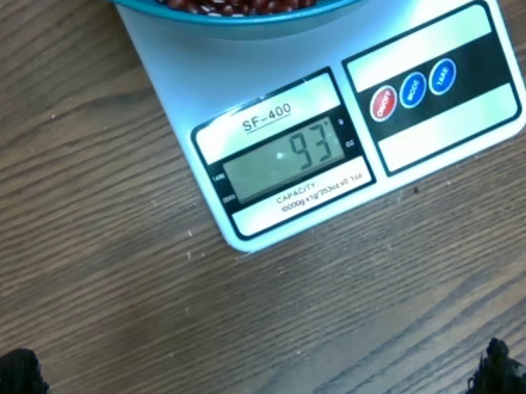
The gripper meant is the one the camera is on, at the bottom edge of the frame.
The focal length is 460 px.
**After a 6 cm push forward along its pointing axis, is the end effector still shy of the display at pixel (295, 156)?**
yes

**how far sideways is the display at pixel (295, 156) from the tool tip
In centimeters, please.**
About 1.3 cm right.

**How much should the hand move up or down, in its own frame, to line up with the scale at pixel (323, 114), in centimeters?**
You'd move 2.3 cm up.

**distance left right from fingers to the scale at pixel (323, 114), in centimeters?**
About 2.5 cm right, I think.

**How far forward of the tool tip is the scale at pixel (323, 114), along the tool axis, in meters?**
Roughly 0.131 m ahead of the tips.

